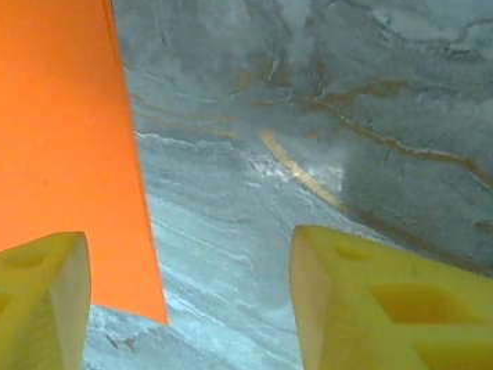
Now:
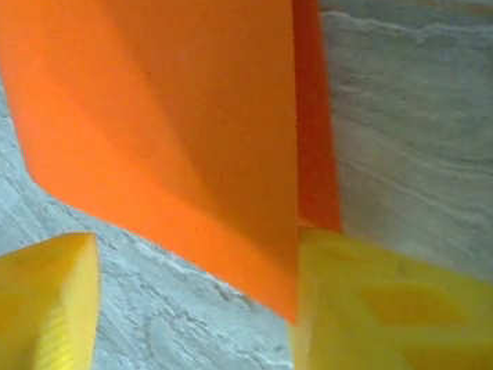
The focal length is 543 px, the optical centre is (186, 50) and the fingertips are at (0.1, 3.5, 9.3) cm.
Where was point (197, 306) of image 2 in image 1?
[96, 357]
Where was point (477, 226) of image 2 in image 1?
[244, 263]
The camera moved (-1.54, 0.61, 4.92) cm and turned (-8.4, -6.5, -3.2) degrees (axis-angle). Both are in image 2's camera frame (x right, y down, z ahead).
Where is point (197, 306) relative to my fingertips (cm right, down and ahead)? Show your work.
Match in image 1: (96, 357)
Lens distortion: small
Corrected for the turn = (96, 357) rotated by (8.4, 6.5, 3.2) degrees = (149, 253)
Parallax in y = 253 - 306 = -53 px
Pixels from centre = 253 - 50 = 203 px
Depth = (focal length * move down - pixels from centre * move ahead) / parallax = (543 * 0.61 - 203 * 4.92) / (-53) = (331.23 - 998.76) / (-53) = -667.53 / (-53) = 12.6 cm
Right of the camera = (x - centre x) * depth / focal length = (197 - 186) * 12.6 / 543 = 0.3 cm
Down from the camera = (y - centre y) * depth / focal length = (306 - 50) * 12.6 / 543 = 5.9 cm
From the fingertips = (right, down, depth) - fingertips = (0.3, 5.9, 12.6) - (0.1, 3.5, 9.3) = (0.2, 2.4, 3.3) cm
If I closed now, would that point be between the fingertips? no
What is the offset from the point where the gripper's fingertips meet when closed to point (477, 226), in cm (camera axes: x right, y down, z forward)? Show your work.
Match in image 1: (244, 263)
Lens distortion: small
Corrected for the turn = (244, 263) rotated by (8.4, 6.5, 3.2) degrees = (294, 183)
Parallax in x = 294 - 477 = -183 px
Pixels from centre = 294 - 186 = 108 px
Depth = (focal length * move right - pixels from centre * move ahead) / parallax = (543 * (-1.54) - 108 * 4.92) / (-183) = (-836.22 - 531.36) / (-183) = -1367.58 / (-183) = 7.5 cm
Right of the camera = (x - centre x) * depth / focal length = (477 - 186) * 7.5 / 543 = 4.0 cm
Down from the camera = (y - centre y) * depth / focal length = (226 - 50) * 7.5 / 543 = 2.4 cm
From the fingertips = (right, down, depth) - fingertips = (4.0, 2.4, 7.5) - (0.1, 3.5, 9.3) = (3.9, -1.1, -1.8) cm
If I closed now, would that point be between the fingertips? maybe
